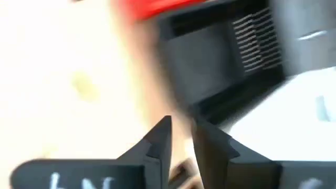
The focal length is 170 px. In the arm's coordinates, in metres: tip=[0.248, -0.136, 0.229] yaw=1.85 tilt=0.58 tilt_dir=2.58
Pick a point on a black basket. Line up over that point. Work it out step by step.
Black basket: pixel (220, 58)
Where the gripper would land: (117, 106)
Error right in the image: about 0.228 m
Error up in the image: about 0.109 m
Image right, in the arm's axes = (cos(yaw), sin(yaw)) = (cos(1.85), sin(1.85)) = (-0.276, 0.961)
Image up, in the arm's axes = (-sin(yaw), cos(yaw)) = (-0.961, -0.276)
Move = error right * image right + error up * image up = 0.228 * (-0.276, 0.961) + 0.109 * (-0.961, -0.276) = (-0.168, 0.189) m
Target = tip + move = (0.248, -0.136) + (-0.168, 0.189) = (0.080, 0.053) m
Distance to move = sqrt((-0.168)^2 + 0.189^2) = 0.253 m
Already lined up (within 0.02 m)? 0.253 >= 0.02, so no
